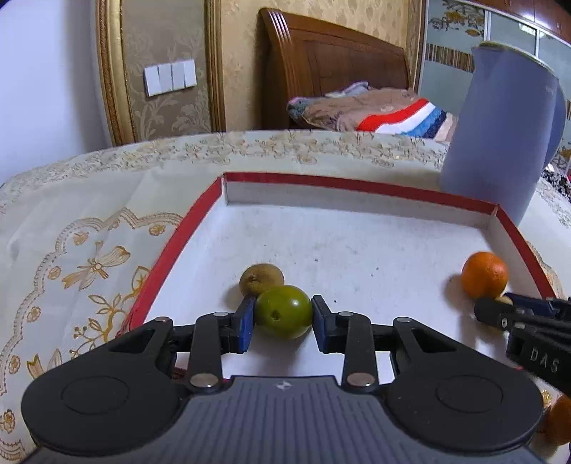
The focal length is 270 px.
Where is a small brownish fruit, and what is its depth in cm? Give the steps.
Pixel: (262, 276)
Opposite edges: (239, 287), (280, 269)
Size in pixels = √((280 − 239)² + (287 − 269)²) = 45 px
Actual size ≈ 2.9 cm
Distance = focal length × actual size ÷ size in pixels = 270 × 2.9 ÷ 45 = 17.4 cm
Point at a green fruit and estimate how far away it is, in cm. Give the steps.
Pixel: (282, 309)
Opposite edges: (279, 336), (288, 285)
Size in pixels = √((288 − 279)² + (336 − 285)²) = 52 px
Actual size ≈ 2.9 cm
Distance = focal length × actual size ÷ size in pixels = 270 × 2.9 ÷ 52 = 15.1 cm
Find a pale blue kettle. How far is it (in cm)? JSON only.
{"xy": [494, 152], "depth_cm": 23.7}
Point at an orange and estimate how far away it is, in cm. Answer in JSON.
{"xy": [484, 273], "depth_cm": 16.8}
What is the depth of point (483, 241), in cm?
23.9
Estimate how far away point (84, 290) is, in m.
0.180
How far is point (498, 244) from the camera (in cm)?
23.0
